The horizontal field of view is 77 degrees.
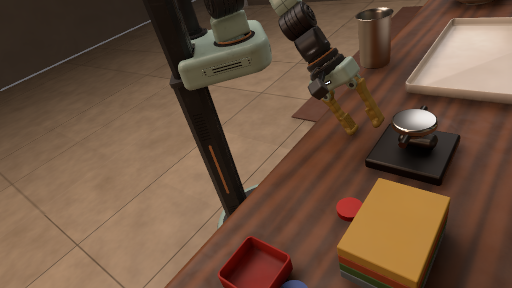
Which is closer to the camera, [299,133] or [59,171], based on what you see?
[299,133]

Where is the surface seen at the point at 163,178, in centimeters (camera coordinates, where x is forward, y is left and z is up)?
(200.3, 57.1, -21.3)

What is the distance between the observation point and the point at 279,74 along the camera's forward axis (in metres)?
2.828

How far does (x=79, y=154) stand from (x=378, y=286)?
2.603 metres

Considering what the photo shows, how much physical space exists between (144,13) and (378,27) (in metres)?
6.074

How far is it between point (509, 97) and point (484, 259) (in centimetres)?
36.1

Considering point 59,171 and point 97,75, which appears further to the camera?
point 97,75

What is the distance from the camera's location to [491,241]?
41.0cm

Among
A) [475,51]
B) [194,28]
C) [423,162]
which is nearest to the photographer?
[423,162]

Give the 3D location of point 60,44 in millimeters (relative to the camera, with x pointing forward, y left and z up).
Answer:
(5026, 3028, 1541)

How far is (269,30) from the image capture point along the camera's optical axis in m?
3.893

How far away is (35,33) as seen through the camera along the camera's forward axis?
474.8 cm

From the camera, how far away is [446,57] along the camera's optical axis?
2.623 feet

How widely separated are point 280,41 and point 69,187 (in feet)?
8.028

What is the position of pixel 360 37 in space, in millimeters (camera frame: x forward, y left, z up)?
(824, -265, 271)

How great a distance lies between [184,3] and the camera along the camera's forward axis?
932 mm

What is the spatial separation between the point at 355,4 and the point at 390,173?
393.7 centimetres

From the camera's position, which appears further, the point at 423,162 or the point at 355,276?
the point at 423,162

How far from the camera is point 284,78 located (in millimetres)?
2741

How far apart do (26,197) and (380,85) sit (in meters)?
2.377

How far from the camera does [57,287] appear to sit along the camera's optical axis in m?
1.512

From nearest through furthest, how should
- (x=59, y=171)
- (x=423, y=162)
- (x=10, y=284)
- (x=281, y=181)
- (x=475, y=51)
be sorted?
(x=423, y=162) → (x=281, y=181) → (x=475, y=51) → (x=10, y=284) → (x=59, y=171)

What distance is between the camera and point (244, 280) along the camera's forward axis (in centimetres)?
44.3
